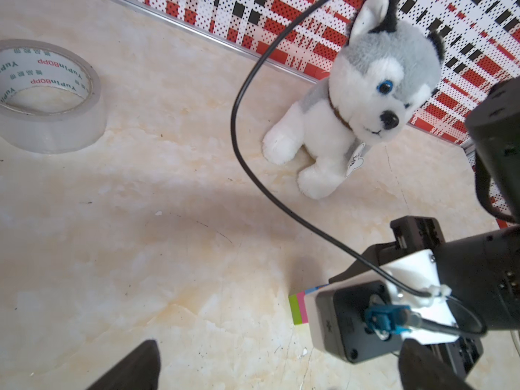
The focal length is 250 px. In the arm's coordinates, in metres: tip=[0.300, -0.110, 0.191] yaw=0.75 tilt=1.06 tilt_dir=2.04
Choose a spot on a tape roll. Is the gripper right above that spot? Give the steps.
Tape roll: pixel (8, 66)
Going straight down, the gripper lands at: (194, 359)
Gap right in the picture ~ -0.218 m
Gap up in the picture ~ 0.230 m
Picture right, in the arm's axes = (cos(yaw), sin(yaw)) = (cos(0.75), sin(0.75)) = (0.732, 0.682)
Picture up, in the arm's axes = (-sin(yaw), cos(yaw)) = (-0.682, 0.732)
Move = gap right * picture right + gap up * picture up = -0.218 * (0.732, 0.682) + 0.230 * (-0.682, 0.732) = (-0.316, 0.020) m
Goal = tip + move = (0.300, -0.110) + (-0.316, 0.020) = (-0.016, -0.090) m
Length of the move = sqrt((-0.316)**2 + 0.020**2) = 0.317 m
Lined up (within 0.02 m)? 0.317 >= 0.02, so no
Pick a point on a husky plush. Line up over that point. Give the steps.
Husky plush: pixel (353, 110)
Going straight down, the gripper lands at: (194, 359)
Gap right in the picture ~ 0.112 m
Gap up in the picture ~ 0.224 m
Picture right, in the arm's axes = (cos(yaw), sin(yaw)) = (cos(0.75), sin(0.75)) = (0.732, 0.682)
Picture up, in the arm's axes = (-sin(yaw), cos(yaw)) = (-0.682, 0.732)
Move = gap right * picture right + gap up * picture up = 0.112 * (0.732, 0.682) + 0.224 * (-0.682, 0.732) = (-0.071, 0.240) m
Goal = tip + move = (0.300, -0.110) + (-0.071, 0.240) = (0.229, 0.130) m
Length of the move = sqrt((-0.071)**2 + 0.240**2) = 0.250 m
Lined up already (within 0.02 m)? 0.250 >= 0.02, so no
